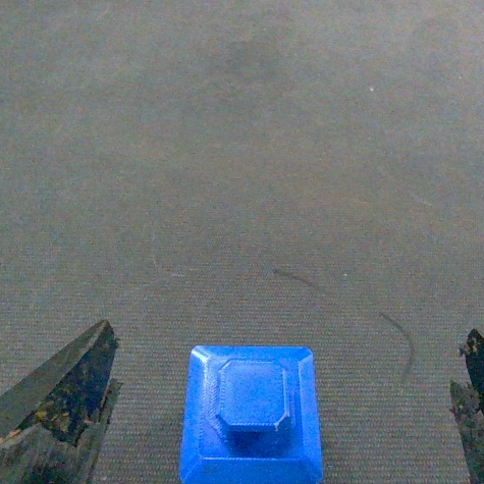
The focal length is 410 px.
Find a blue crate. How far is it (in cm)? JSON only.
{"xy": [251, 412], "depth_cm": 12.1}
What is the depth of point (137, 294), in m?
0.247
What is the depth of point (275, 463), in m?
0.123
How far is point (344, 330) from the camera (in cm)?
23.8
